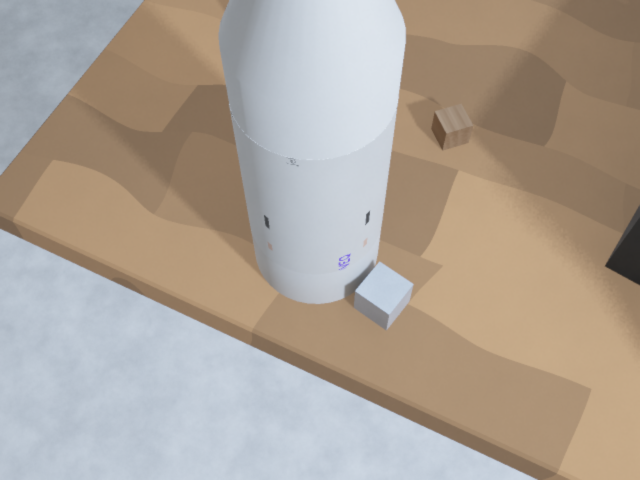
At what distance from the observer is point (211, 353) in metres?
1.348

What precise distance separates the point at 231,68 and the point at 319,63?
3.9 centimetres

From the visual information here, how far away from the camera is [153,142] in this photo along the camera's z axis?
510mm

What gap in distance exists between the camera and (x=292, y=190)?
34.5cm

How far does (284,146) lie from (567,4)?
13.82 inches

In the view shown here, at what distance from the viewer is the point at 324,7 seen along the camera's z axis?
0.266 meters

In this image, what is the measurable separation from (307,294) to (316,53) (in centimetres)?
19.3

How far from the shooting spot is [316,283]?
0.428m

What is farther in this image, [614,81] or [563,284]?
[614,81]

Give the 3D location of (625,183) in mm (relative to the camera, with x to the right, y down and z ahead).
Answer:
(198, -37, 492)

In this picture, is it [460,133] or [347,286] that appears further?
[460,133]

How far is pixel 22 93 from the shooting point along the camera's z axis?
163.4 cm

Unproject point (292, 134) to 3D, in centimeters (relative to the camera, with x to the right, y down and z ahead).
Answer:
(-1.1, -4.3, 30.7)

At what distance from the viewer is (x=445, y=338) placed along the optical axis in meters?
0.442

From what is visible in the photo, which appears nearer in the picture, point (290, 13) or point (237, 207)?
point (290, 13)

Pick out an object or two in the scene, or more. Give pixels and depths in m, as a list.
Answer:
- cube (451, 127): 0.491 m

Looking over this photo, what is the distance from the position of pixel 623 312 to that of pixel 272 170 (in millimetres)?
242

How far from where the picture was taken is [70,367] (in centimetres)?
133.7
